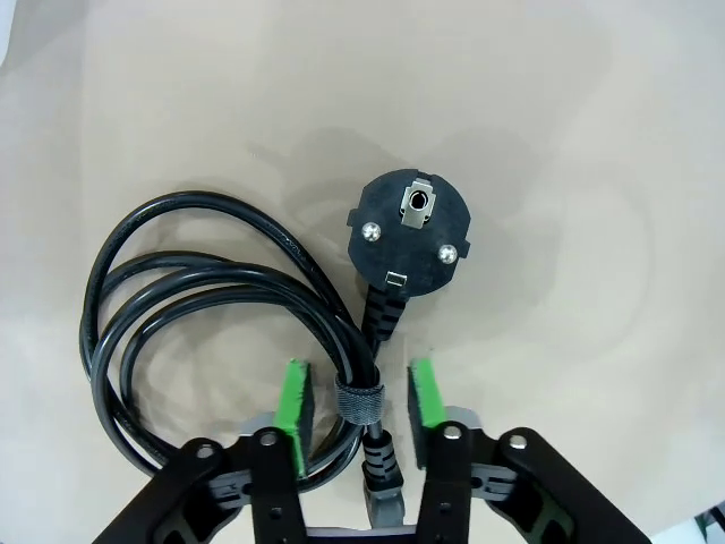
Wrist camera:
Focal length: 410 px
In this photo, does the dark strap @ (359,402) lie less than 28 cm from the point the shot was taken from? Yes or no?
Yes.
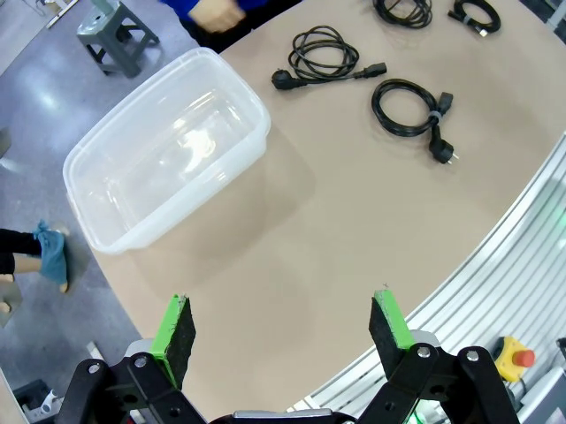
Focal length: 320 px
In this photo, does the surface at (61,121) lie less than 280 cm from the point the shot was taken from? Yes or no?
Yes.
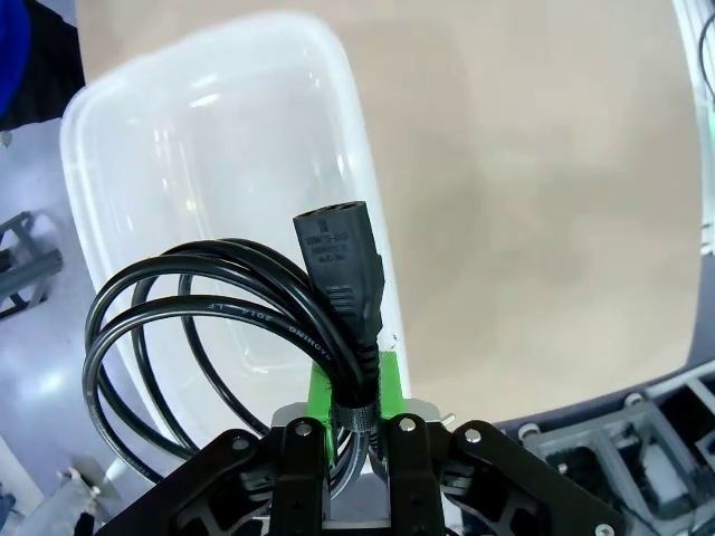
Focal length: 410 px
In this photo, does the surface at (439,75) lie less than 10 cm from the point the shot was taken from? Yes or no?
No.
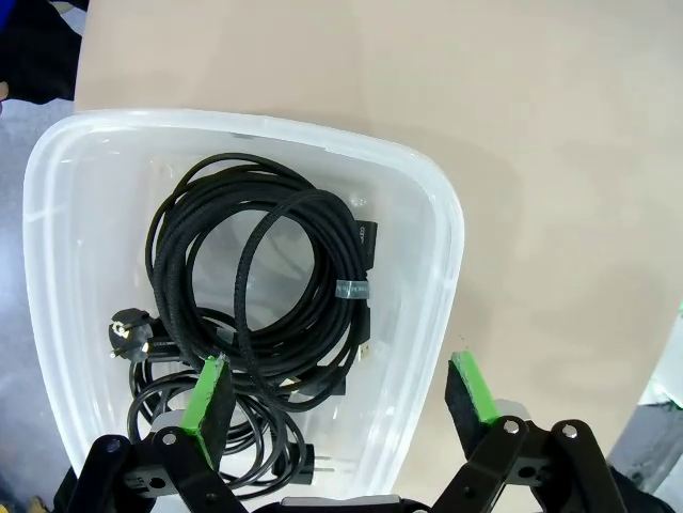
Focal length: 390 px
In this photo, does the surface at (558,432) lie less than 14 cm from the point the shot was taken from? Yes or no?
Yes.
